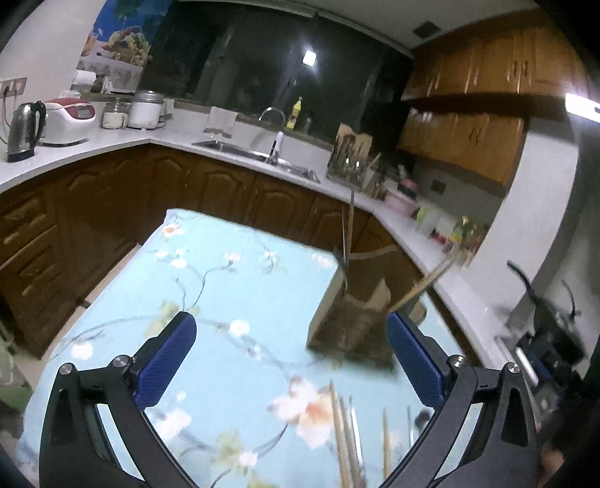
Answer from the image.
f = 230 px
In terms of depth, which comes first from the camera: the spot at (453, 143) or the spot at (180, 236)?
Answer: The spot at (180, 236) sits closer.
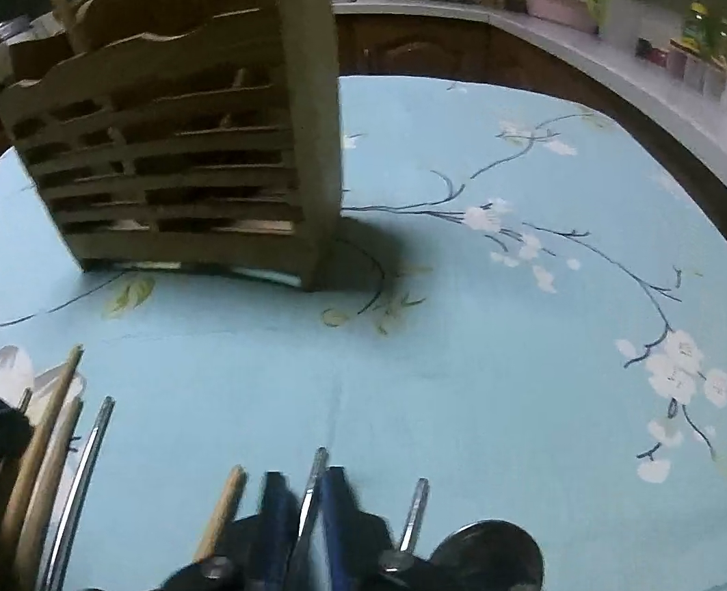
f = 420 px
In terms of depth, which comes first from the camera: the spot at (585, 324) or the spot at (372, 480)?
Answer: The spot at (372, 480) sits closer.
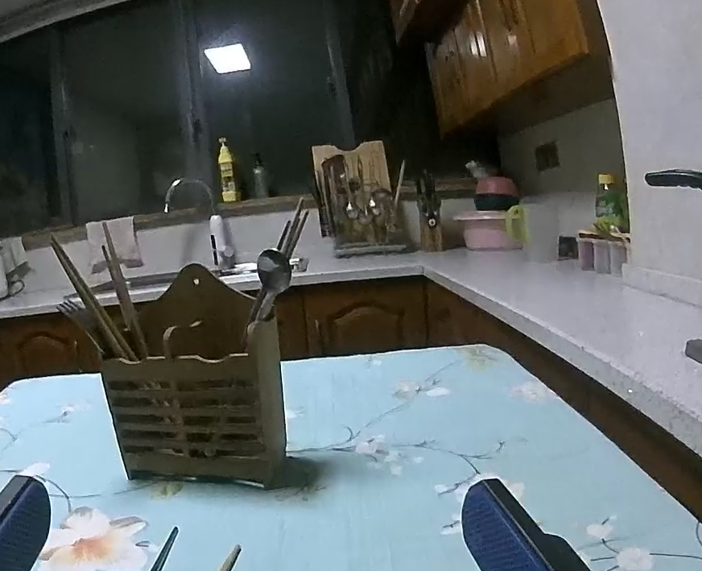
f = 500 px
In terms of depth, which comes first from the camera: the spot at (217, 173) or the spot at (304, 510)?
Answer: The spot at (304, 510) sits closer.
